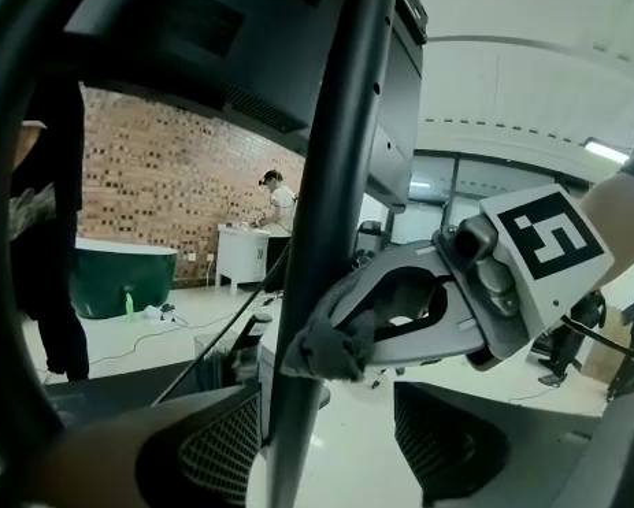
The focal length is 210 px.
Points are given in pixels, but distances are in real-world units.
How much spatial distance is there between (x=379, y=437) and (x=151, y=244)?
2660mm

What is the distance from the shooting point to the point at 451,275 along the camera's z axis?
13.2cm

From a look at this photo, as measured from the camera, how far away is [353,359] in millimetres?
104

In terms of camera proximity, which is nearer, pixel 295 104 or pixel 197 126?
pixel 295 104

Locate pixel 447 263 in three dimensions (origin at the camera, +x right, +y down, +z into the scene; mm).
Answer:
(95, 5, 135)

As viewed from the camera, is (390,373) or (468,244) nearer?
(468,244)

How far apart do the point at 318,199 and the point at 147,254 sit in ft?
6.65

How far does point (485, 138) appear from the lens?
241.4 centimetres

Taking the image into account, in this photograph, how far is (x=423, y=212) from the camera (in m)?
3.21

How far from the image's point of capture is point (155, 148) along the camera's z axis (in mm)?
1838

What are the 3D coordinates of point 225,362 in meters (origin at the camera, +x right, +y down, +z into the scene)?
(-0.120, 0.135, 0.230)

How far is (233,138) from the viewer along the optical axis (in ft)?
8.39

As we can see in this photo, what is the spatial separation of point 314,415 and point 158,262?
80.68 inches

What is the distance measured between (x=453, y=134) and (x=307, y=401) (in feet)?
12.67

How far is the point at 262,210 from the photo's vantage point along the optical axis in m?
3.14

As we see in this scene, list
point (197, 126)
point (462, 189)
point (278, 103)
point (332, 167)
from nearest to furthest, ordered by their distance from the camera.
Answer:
point (332, 167) → point (278, 103) → point (197, 126) → point (462, 189)

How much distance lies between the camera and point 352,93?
14.4 centimetres
